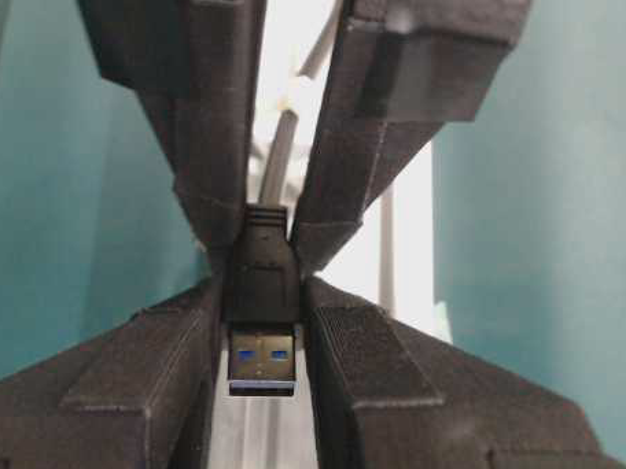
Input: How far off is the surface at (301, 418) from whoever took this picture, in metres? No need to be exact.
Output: 0.24 m
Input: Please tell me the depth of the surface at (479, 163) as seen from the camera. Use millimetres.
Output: 290 mm
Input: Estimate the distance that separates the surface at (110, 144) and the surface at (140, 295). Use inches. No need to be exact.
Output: 2 in
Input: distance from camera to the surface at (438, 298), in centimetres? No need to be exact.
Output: 27 cm
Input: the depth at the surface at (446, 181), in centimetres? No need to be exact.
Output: 29 cm
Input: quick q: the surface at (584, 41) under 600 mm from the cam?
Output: Yes
